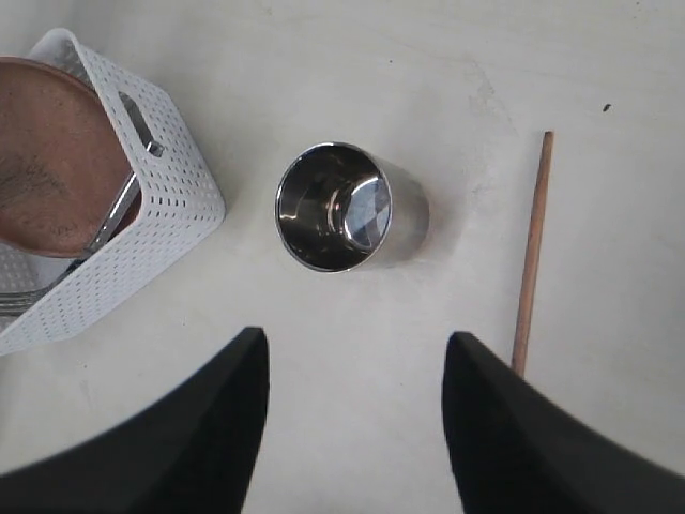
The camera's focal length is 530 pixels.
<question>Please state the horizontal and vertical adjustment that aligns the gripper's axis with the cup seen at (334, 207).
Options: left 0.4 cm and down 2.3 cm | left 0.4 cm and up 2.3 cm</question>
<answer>left 0.4 cm and down 2.3 cm</answer>
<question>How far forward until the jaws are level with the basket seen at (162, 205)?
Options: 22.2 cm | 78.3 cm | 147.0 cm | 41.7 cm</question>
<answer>22.2 cm</answer>
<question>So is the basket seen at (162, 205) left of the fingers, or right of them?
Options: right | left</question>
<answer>left</answer>
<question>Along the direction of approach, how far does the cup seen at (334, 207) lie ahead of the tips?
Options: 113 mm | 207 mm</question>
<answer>207 mm</answer>
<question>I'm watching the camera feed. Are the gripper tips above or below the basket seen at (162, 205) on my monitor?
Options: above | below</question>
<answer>below</answer>
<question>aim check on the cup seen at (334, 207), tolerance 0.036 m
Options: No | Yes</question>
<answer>Yes</answer>
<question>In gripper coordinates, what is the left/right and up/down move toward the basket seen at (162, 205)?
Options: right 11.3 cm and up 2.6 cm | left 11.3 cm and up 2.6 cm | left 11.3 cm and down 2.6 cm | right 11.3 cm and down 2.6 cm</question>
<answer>left 11.3 cm and down 2.6 cm</answer>
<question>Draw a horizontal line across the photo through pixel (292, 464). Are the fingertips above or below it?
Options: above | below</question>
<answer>above</answer>
